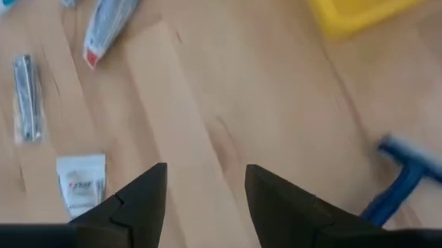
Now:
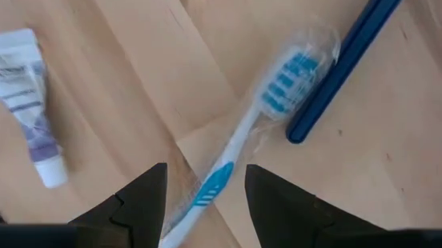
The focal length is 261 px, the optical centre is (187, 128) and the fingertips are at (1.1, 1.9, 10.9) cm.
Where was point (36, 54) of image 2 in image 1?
[102, 171]
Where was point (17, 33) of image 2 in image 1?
[94, 156]
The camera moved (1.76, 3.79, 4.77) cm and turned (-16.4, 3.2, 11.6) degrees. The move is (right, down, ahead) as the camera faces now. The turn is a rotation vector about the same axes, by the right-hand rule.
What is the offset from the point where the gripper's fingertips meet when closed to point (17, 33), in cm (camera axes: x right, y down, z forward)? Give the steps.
Same point in image 1: (94, 156)
Lens distortion: small
Corrected for the turn = (94, 156) rotated by (16.4, -3.2, -11.6) degrees = (77, 101)
Parallax in y = 101 − 33 = 68 px
Pixels from centre = 101 − 128 = -27 px
Depth = (focal length × move down − pixels from centre × move ahead) ÷ parallax = (261 × 3.79 − (-27) × 4.77) ÷ 68 = (989.19 − (-128.79)) ÷ 68 = 1117.98 ÷ 68 = 16.4 cm
Right of the camera ≈ -10.8 cm
Down from the camera ≈ -6.1 cm
Offset = (right, down, depth) − fingertips = (-10.8, -6.1, 16.4) − (1.1, 1.9, 10.9) = (-11.9, -8.0, 5.5) cm
Would the fingertips close on that exact spot? no
